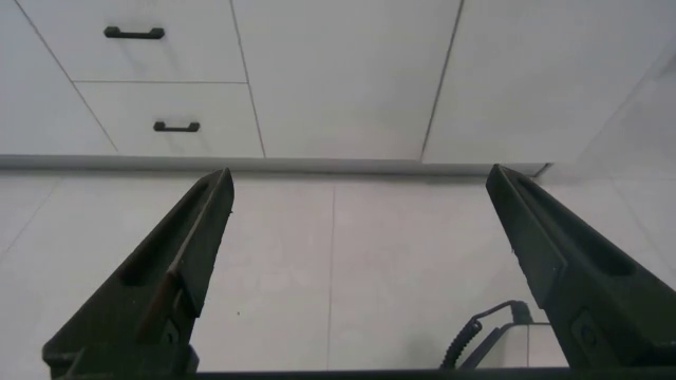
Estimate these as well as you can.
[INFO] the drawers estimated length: 13.8 in
